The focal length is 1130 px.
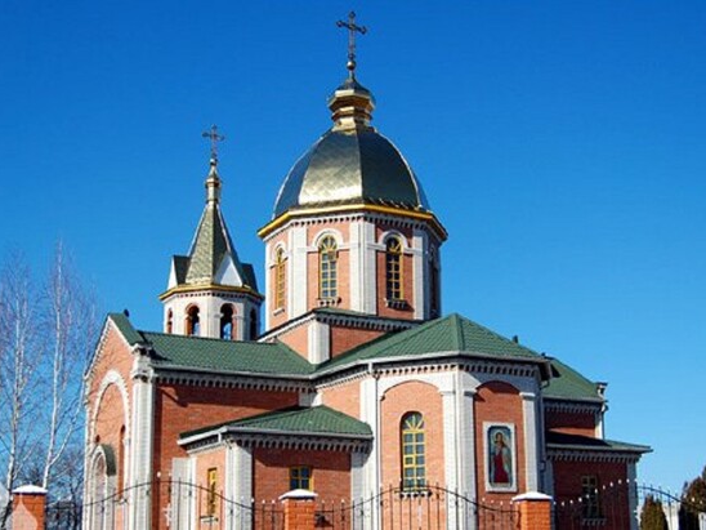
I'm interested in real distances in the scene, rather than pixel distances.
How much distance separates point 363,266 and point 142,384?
595 cm

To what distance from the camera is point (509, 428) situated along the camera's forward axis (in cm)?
2184

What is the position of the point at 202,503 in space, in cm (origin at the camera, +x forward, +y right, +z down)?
(2223, -295, 469)

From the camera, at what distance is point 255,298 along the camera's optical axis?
3316 cm

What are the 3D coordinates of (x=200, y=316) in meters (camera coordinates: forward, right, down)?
(32.79, -4.43, 1.49)

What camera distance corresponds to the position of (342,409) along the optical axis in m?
23.5

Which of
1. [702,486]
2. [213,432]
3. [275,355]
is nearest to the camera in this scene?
[213,432]

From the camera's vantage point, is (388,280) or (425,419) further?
(388,280)

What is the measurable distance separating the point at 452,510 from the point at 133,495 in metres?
6.48

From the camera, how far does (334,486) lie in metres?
21.8

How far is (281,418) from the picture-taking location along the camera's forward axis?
21.9m

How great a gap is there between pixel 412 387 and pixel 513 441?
7.19 ft

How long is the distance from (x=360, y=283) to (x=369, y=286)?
0.23 metres

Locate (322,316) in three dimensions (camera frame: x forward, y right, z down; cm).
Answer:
(2556, -68, 117)

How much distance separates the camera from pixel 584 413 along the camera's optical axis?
27925 mm

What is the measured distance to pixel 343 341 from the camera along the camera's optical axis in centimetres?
2570

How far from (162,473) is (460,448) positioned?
619cm

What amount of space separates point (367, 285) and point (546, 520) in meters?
12.0

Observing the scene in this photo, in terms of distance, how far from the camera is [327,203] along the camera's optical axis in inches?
1056

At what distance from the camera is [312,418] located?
22.4 metres

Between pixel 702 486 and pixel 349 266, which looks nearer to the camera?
pixel 349 266

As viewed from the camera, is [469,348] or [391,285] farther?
[391,285]

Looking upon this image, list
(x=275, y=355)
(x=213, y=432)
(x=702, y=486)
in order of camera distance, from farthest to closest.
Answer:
(x=702, y=486), (x=275, y=355), (x=213, y=432)
